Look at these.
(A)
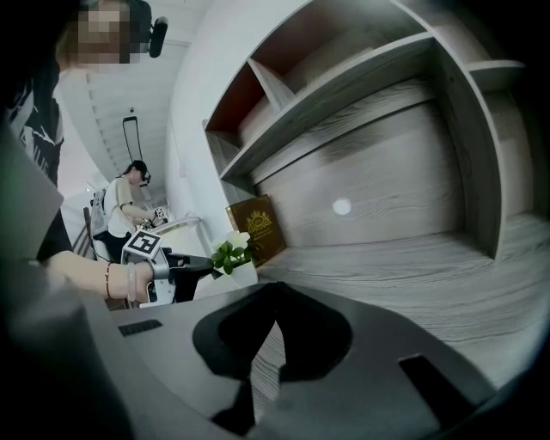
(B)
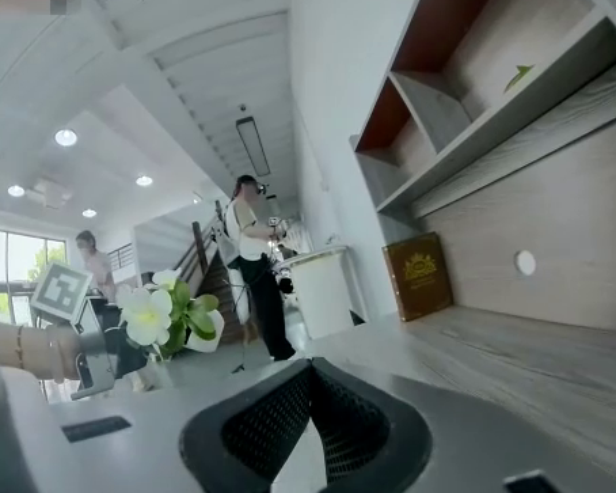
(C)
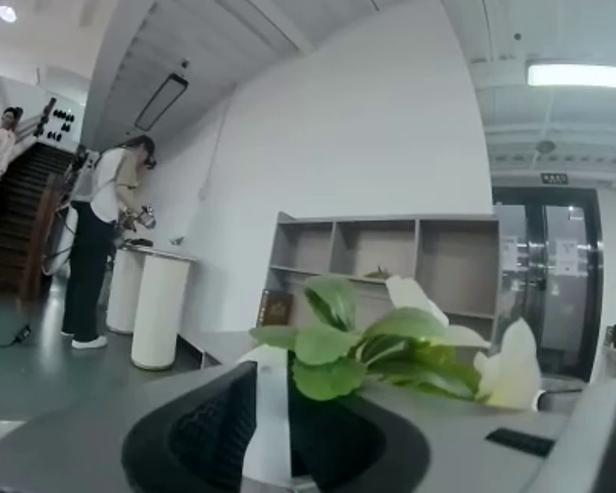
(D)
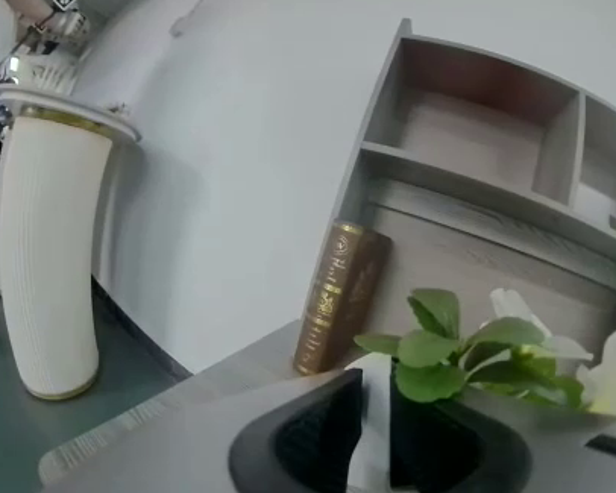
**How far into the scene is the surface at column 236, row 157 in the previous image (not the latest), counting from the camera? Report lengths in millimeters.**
Its depth is about 1691 millimetres.

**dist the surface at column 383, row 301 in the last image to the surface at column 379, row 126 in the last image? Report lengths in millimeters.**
My estimate is 313 millimetres.

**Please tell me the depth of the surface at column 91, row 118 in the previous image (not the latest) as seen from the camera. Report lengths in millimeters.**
The surface at column 91, row 118 in the previous image (not the latest) sits about 2137 millimetres away.

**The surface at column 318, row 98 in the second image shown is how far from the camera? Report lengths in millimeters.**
1204 millimetres from the camera.

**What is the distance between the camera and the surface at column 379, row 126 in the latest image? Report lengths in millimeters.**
Close to 341 millimetres.

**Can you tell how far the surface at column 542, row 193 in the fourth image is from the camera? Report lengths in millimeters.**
That's 248 millimetres.

